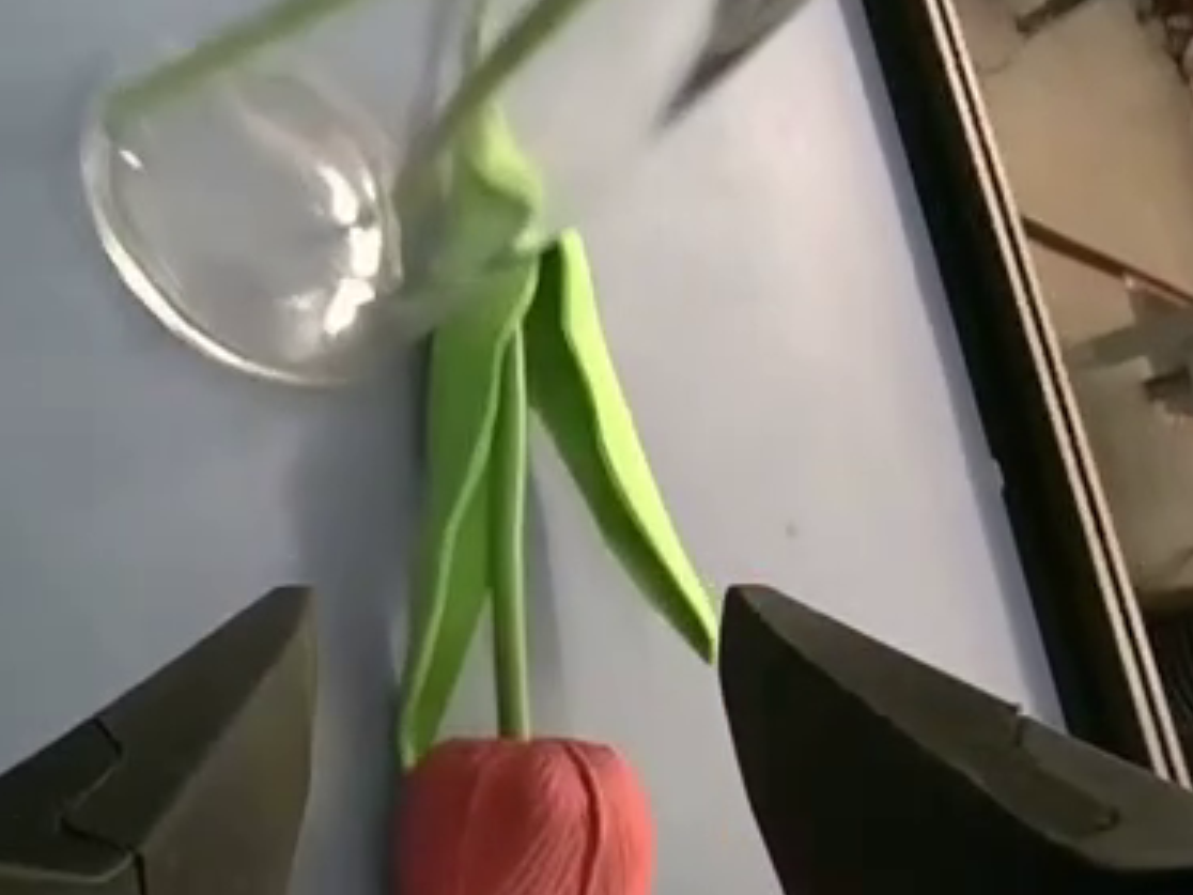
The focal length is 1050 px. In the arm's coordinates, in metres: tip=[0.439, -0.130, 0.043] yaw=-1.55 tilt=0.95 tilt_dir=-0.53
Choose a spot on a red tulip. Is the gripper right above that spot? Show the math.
Red tulip: at (524, 845)
Spot straight below the gripper: (322, 706)
Error right in the picture ≈ 0.015 m
Error up in the picture ≈ -0.019 m
Picture right, in the arm's axes = (cos(yaw), sin(yaw)) = (cos(-1.55), sin(-1.55)) = (0.021, -1.000)
Picture up, in the arm's axes = (-sin(yaw), cos(yaw)) = (1.000, 0.021)
Move = error right × picture right + error up × picture up = 0.015 × (0.021, -1.000) + (-0.019) × (1.000, 0.021) = (-0.019, -0.015) m
Target = tip + move = (0.439, -0.130) + (-0.019, -0.015) = (0.420, -0.145) m
Length of the move = √((-0.019)² + (-0.015)²) = 0.024 m
Lined up (within 0.02 m)? 0.024 ≥ 0.02, so no
